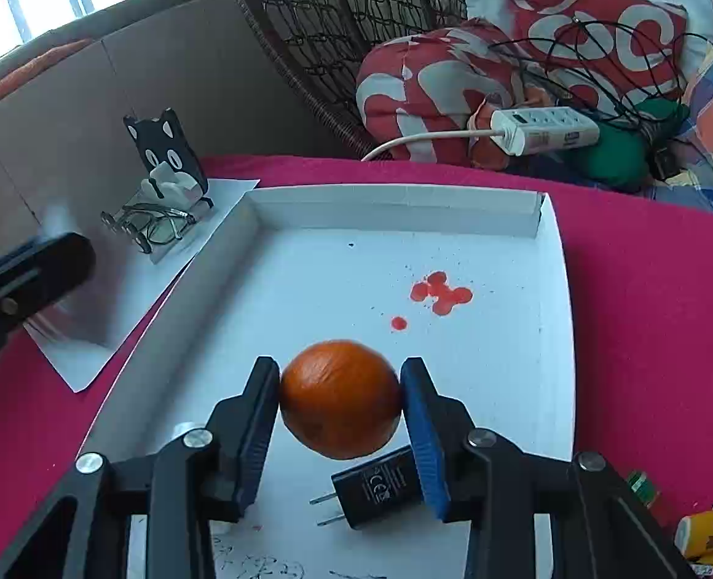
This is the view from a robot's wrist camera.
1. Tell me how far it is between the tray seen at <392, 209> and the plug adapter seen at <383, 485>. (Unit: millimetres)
204
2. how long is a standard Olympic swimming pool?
50 metres
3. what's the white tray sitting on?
A table with a magenta cloth
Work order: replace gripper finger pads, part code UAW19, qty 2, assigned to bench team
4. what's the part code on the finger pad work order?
The part code is UAW19.
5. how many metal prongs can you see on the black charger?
Two prongs
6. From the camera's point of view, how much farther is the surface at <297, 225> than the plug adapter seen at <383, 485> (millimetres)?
172
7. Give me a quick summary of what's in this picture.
A black gripper holds an orange fruit above a shallow white tray with a black charger and some red spots in it, with a white power strip and patterned cushions behind.
